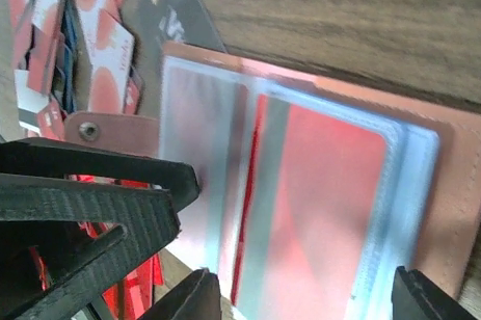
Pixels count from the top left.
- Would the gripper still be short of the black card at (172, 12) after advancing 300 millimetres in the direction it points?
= No.
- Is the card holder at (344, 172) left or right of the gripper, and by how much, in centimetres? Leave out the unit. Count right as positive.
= +1.1
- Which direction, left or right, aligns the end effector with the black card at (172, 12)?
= left
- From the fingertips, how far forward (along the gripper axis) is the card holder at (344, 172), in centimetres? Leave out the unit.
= 3.1
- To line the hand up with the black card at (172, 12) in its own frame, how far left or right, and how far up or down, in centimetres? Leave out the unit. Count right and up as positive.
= -6.5, +4.7
